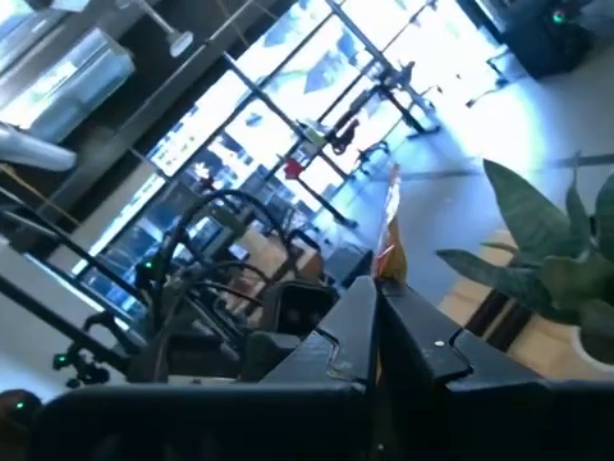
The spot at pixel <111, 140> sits 4.13 metres from the camera.
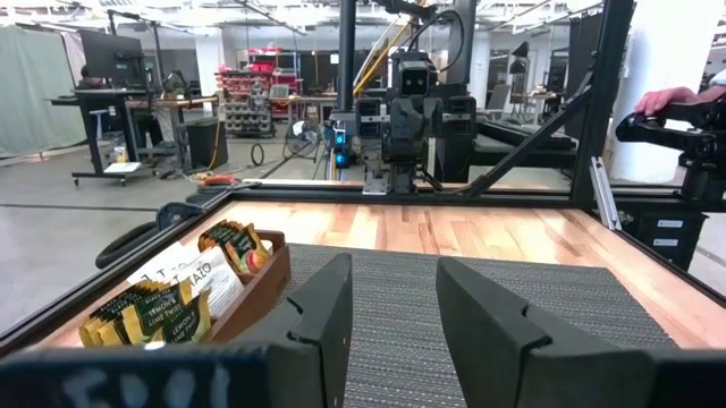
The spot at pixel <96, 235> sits 2.30 metres from the camera.
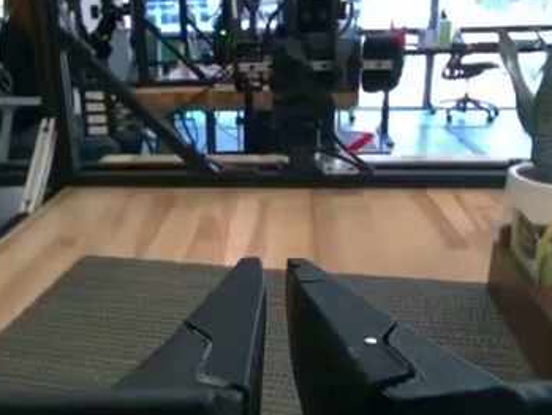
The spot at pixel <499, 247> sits 0.46 metres from the camera.
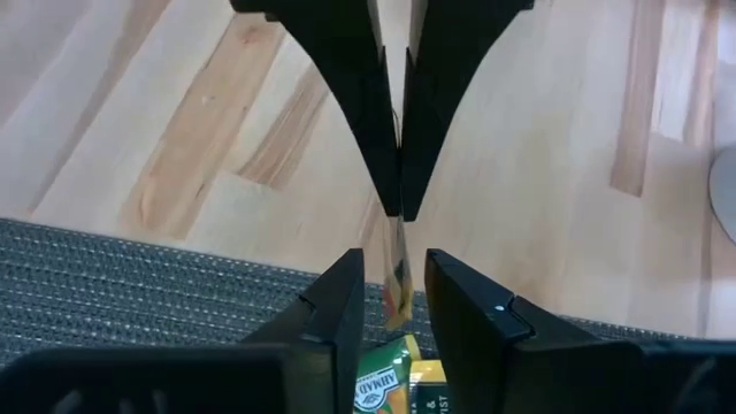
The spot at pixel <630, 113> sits 0.26 metres from the camera.
